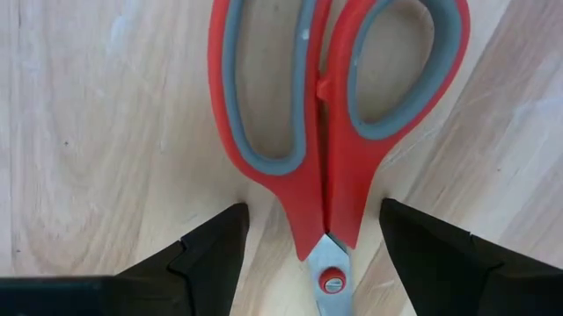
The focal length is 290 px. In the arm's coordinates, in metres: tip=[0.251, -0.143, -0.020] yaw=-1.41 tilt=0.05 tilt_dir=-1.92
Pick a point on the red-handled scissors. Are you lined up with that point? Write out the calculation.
Red-handled scissors: at (321, 189)
Going straight down, the gripper lands at: (310, 210)
Gap right in the image ≈ 0.002 m
Gap up in the image ≈ 0.016 m
Image right, in the arm's axes = (cos(yaw), sin(yaw)) = (cos(-1.41), sin(-1.41)) = (0.160, -0.987)
Image up, in the arm's axes = (-sin(yaw), cos(yaw)) = (0.987, 0.160)
Move = gap right × image right + gap up × image up = 0.002 × (0.160, -0.987) + 0.016 × (0.987, 0.160) = (0.016, 0.001) m
New position = tip + move = (0.251, -0.143) + (0.016, 0.001) = (0.267, -0.142) m
Length of the move = √(0.016² + 0.001²) = 0.016 m
Lined up (within 0.02 m)? 0.016 < 0.02, so yes
